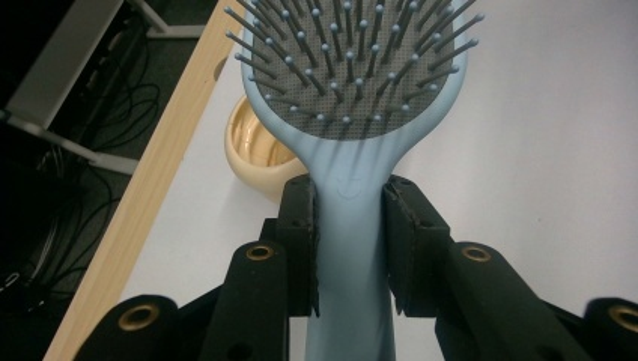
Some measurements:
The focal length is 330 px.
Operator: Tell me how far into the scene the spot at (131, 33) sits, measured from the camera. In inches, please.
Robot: 73.3 inches
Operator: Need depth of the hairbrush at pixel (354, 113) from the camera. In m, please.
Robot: 0.093 metres
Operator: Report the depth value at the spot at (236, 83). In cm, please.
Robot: 41.2 centimetres
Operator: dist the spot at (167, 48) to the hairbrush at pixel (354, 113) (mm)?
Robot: 1916 millimetres
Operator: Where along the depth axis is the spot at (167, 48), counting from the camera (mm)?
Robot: 1699 millimetres
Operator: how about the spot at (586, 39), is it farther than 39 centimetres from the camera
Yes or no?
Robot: No
